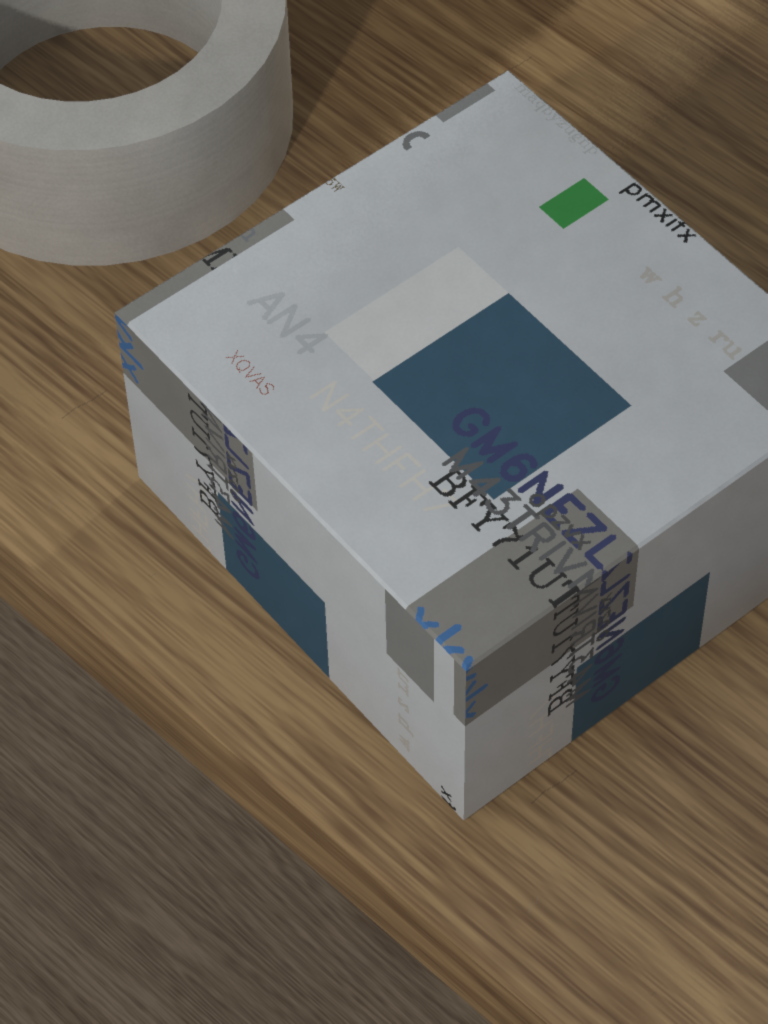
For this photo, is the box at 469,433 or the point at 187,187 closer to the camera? The box at 469,433
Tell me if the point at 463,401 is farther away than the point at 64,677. No
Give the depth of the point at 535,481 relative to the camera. 666 mm
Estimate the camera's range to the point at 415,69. 840 mm
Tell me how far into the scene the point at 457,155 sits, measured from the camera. 725 mm
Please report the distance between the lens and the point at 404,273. 703 mm
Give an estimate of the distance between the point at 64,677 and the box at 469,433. 1166 mm
